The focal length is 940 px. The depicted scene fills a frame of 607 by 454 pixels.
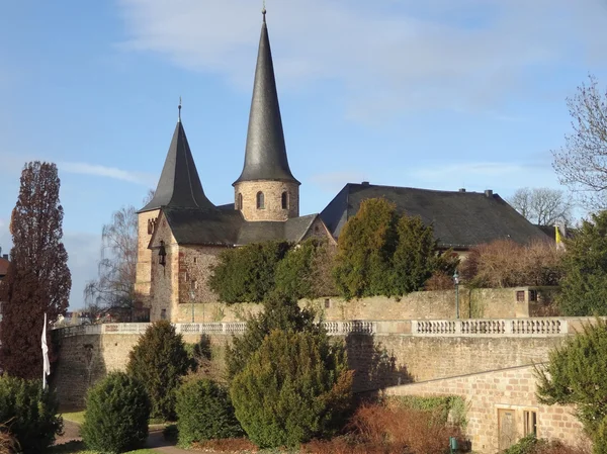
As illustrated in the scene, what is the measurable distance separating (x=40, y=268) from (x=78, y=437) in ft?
56.9

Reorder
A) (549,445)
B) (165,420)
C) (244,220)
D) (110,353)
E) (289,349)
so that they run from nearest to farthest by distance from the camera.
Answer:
1. (549,445)
2. (289,349)
3. (165,420)
4. (110,353)
5. (244,220)

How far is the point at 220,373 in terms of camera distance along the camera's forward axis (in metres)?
30.4

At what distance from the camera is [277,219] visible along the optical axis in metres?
55.2

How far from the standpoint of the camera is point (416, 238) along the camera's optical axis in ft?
118

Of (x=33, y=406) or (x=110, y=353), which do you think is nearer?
(x=33, y=406)

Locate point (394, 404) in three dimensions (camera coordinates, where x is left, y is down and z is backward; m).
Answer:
(-2.29, 4.50, -23.77)

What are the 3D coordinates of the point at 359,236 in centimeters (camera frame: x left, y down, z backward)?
(-222, 36, -3712)

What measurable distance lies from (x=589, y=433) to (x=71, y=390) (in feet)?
106

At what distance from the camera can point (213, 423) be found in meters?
25.6

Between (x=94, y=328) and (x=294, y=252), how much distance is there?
11015mm

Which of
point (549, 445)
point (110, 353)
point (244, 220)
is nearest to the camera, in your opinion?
point (549, 445)

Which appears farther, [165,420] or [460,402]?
[165,420]

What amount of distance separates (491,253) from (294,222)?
15001mm

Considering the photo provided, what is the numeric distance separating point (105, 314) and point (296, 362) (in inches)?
1810

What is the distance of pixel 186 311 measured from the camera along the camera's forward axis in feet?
159

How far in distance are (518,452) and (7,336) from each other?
31.2 metres

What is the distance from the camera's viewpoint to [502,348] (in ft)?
79.3

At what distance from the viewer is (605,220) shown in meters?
27.7

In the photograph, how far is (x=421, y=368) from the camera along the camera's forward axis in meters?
26.5

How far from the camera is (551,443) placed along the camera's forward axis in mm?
19891

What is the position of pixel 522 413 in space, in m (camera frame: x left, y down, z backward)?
(-4.84, 4.11, -20.77)
